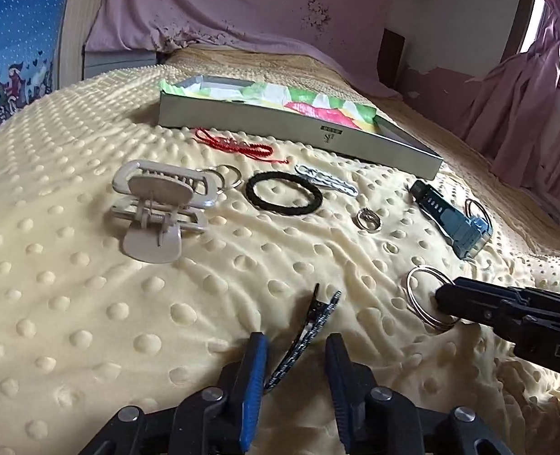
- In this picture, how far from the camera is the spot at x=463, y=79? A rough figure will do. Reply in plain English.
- The z-distance from the camera to the spot at x=463, y=79 is 43 inches.
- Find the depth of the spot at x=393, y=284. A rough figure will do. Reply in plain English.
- The distance between the camera and the spot at x=393, y=284 comes out to 6 inches.
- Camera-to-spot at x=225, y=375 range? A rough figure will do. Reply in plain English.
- The camera is separated from the spot at x=225, y=375 by 3 inches.
